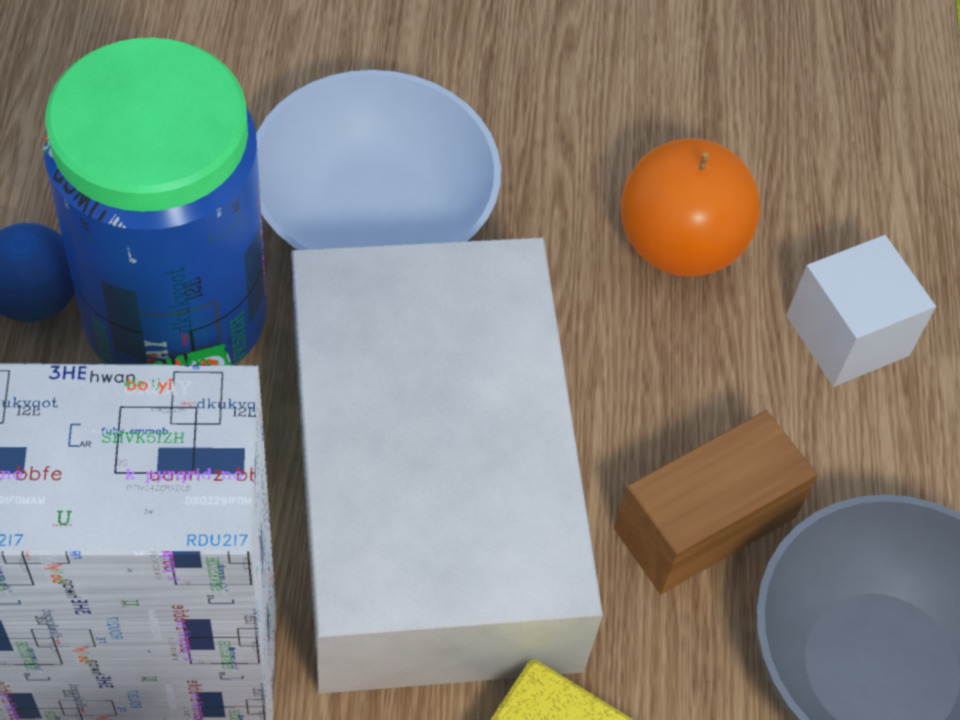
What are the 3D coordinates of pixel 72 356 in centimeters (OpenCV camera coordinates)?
(-17.6, -0.2, 75.7)

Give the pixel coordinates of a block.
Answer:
(713, 501)

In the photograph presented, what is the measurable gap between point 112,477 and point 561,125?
1.268 ft

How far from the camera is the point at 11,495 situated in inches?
20.12

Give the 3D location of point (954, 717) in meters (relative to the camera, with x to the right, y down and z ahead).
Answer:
(0.188, 0.141, 0.694)

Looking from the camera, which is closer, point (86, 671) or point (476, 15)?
point (86, 671)

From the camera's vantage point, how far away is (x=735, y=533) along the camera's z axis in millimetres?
707

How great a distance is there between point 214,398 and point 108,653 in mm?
100

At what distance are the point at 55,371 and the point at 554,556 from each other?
0.698 ft

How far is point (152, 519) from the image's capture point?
20.09 inches

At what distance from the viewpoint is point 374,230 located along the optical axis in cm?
79.7

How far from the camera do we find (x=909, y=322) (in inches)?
29.69

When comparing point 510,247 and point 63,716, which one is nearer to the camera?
point 63,716

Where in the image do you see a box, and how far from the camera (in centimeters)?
(439, 466), 67.5 centimeters

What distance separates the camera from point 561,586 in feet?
2.140

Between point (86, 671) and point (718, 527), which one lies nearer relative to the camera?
point (86, 671)

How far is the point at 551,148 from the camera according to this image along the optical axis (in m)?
0.834

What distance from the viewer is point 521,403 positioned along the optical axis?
2.269 feet

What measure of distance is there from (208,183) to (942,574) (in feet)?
1.096
